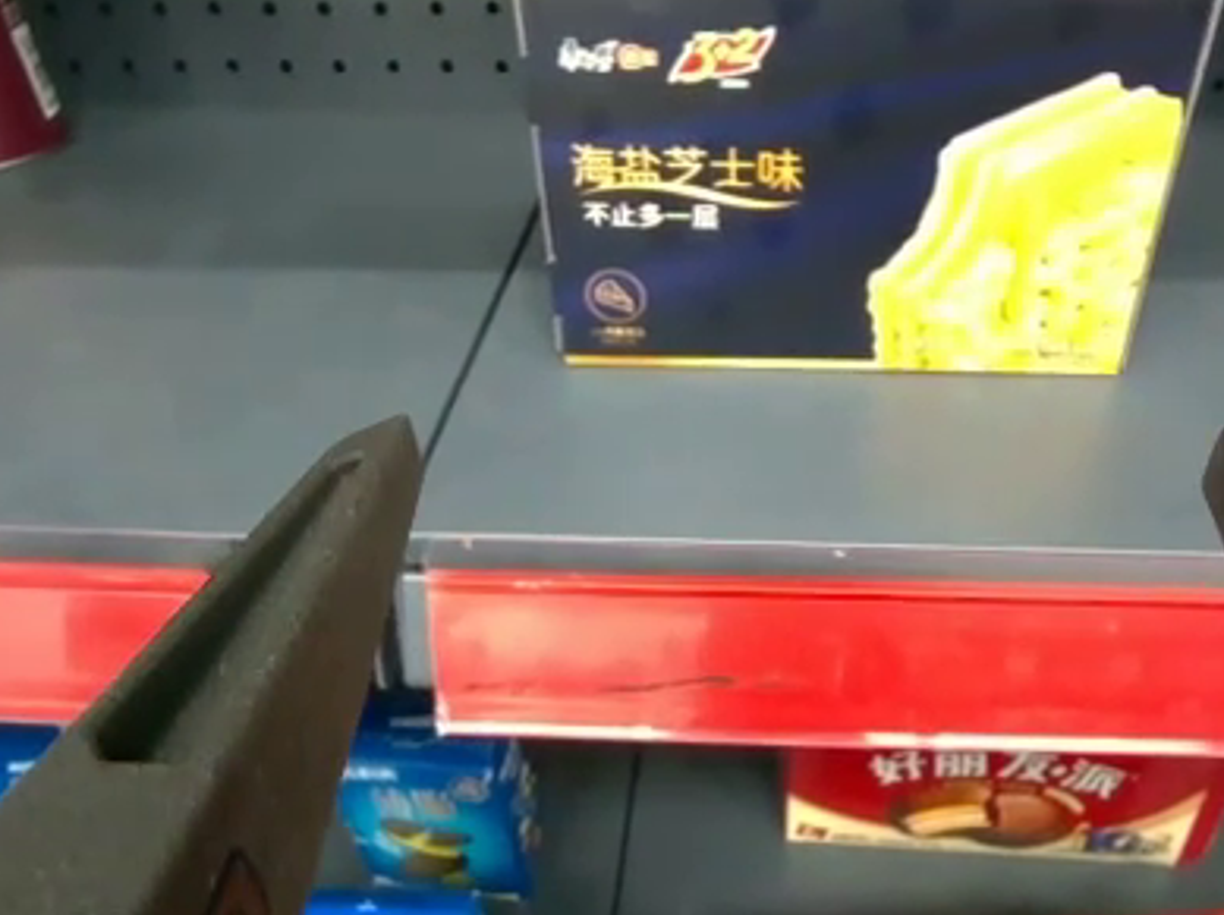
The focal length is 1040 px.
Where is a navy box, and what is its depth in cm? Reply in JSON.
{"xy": [866, 190], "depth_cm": 28.1}
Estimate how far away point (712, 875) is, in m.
0.648
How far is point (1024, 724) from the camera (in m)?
0.255
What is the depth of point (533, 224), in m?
0.385
